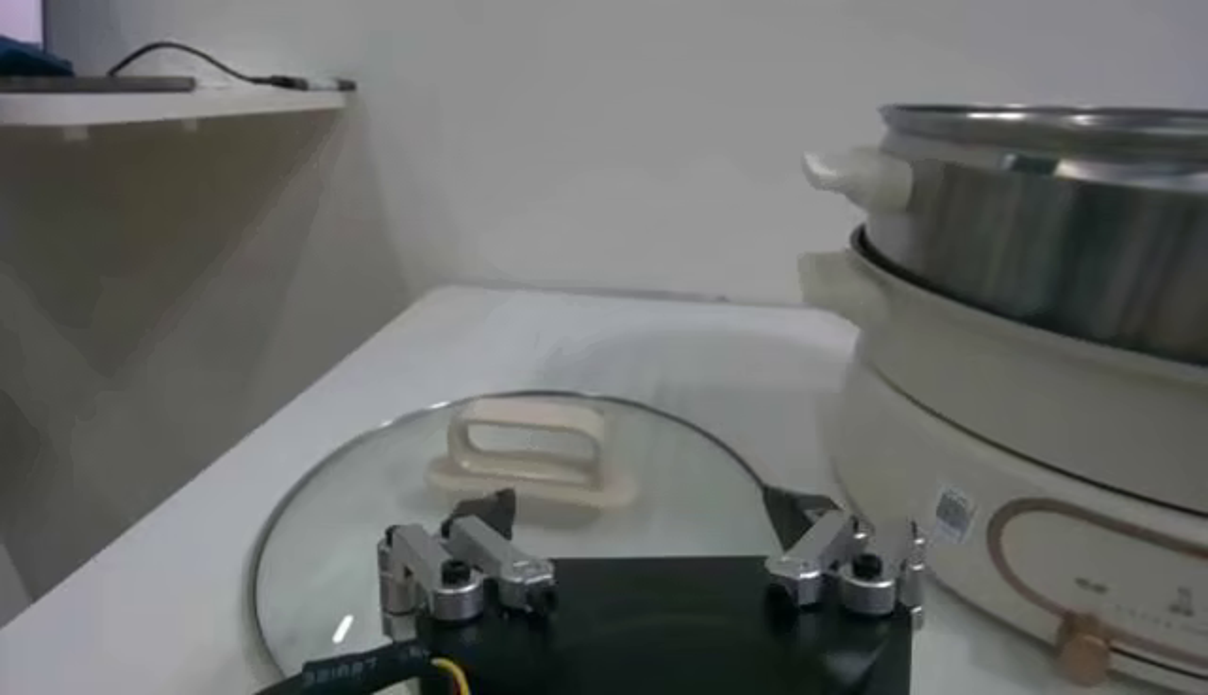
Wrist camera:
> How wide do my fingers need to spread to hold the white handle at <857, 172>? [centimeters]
Roughly 4.6 centimeters
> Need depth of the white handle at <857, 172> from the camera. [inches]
Roughly 11.5 inches
